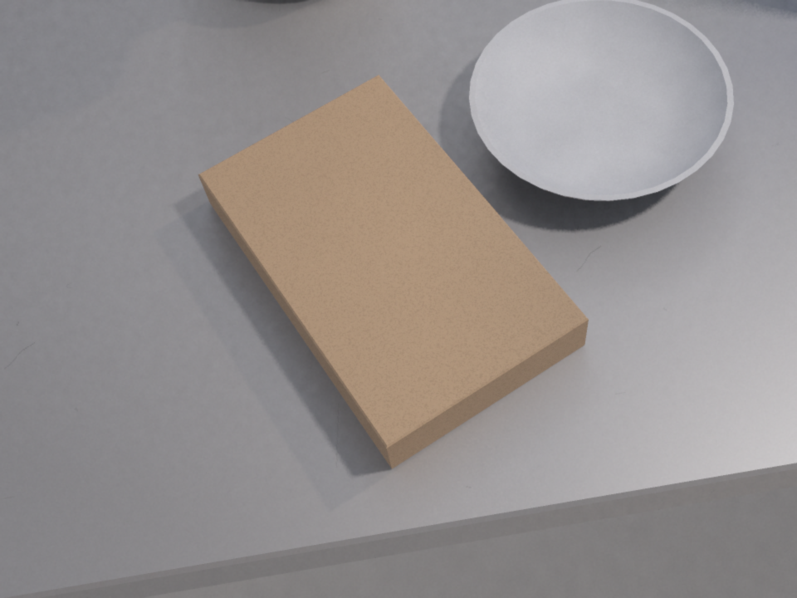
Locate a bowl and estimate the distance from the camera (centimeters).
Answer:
(601, 98), 56.5 centimeters

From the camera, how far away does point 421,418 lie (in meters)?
0.46

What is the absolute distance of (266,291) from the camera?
529 mm

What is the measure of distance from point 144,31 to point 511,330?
0.976ft

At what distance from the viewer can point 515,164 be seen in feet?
1.74

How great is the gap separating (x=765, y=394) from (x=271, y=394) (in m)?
0.23

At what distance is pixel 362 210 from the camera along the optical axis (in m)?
0.52

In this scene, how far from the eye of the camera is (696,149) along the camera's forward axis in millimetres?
529

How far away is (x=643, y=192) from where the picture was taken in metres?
0.51

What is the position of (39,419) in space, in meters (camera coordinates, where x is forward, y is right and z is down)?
(0.506, -0.169, 0.057)

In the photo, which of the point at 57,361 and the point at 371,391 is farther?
the point at 57,361

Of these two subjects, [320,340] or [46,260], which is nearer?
[320,340]

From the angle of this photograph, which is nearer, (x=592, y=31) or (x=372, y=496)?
(x=372, y=496)

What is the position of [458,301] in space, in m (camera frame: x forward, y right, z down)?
(0.487, 0.027, 0.001)

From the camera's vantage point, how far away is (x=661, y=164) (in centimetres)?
53.7

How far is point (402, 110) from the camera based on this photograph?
0.54 metres

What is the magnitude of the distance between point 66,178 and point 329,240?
0.536 feet

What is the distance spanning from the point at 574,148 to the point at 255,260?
0.17m
